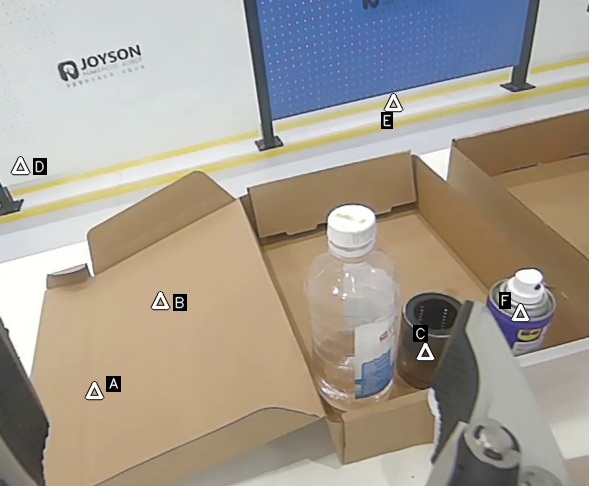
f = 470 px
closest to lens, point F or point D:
point F
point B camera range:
47.3cm
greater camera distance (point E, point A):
point E
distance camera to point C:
38.2cm
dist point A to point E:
265.2cm
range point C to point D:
251.2cm
